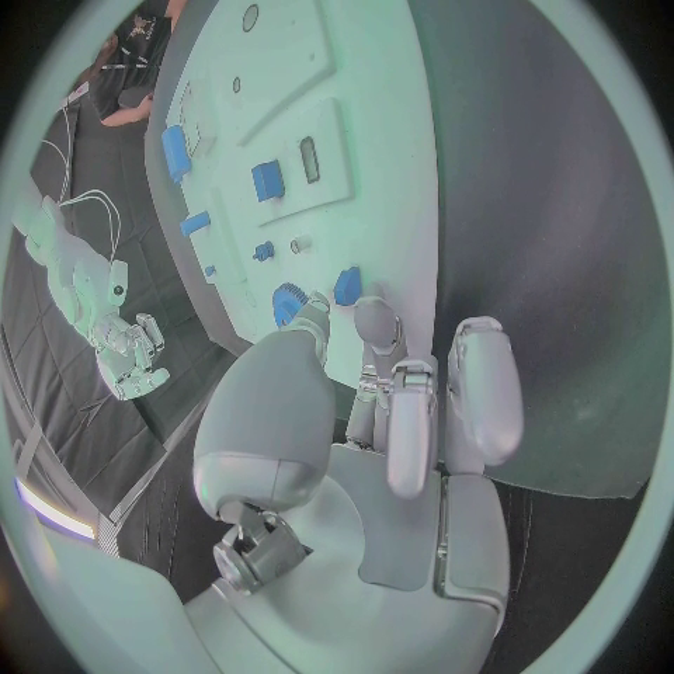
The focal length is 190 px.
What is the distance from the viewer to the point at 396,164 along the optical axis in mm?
88

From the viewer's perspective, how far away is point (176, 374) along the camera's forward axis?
94.4cm

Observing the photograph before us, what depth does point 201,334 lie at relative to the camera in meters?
1.081

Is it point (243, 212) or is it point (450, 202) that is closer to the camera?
point (450, 202)

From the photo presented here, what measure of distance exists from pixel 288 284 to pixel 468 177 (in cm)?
17.2

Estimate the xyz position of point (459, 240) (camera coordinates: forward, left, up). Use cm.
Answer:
(9.5, -7.1, 4.7)

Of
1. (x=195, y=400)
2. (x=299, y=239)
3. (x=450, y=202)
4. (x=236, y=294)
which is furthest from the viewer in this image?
(x=195, y=400)

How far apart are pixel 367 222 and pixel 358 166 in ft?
0.097

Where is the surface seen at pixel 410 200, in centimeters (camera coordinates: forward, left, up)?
(9.4, -4.0, 6.4)

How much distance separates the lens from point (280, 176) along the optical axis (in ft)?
0.397

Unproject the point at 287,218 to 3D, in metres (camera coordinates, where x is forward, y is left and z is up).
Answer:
(0.149, 0.046, 0.084)

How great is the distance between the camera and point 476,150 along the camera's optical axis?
2.56 inches

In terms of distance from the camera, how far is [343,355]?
0.202 meters

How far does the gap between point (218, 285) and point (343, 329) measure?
29.1cm

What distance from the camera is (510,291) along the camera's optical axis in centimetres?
8.9

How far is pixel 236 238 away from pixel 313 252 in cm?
12.6

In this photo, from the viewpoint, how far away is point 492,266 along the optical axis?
3.54 inches

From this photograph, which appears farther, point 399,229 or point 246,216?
point 246,216

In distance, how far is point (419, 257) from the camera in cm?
10.9

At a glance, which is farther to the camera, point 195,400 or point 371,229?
point 195,400

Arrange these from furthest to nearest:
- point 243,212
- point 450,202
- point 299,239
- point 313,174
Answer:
1. point 243,212
2. point 299,239
3. point 313,174
4. point 450,202

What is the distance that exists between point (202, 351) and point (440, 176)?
1.447m

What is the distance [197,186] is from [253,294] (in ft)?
0.539
